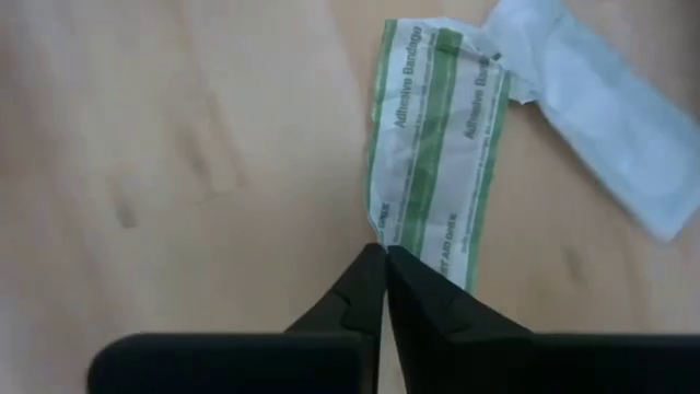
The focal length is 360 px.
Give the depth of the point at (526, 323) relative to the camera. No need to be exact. Looks like 10 centimetres.
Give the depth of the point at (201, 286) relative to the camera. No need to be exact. Looks like 11 centimetres.
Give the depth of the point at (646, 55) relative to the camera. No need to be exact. Looks like 11 centimetres.
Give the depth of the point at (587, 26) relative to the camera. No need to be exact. Looks like 11 centimetres.
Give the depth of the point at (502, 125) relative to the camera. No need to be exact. Looks like 11 centimetres.
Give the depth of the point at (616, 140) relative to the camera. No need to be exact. Looks like 10 centimetres.
